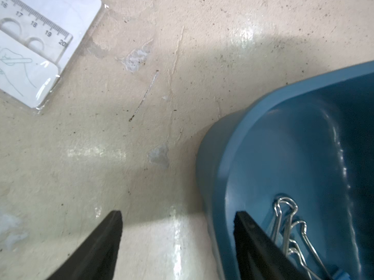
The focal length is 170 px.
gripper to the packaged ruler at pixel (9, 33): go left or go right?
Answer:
left
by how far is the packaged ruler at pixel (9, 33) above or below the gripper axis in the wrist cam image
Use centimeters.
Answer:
8.6 centimeters up
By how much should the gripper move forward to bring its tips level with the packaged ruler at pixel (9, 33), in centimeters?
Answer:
roughly 5.2 centimeters
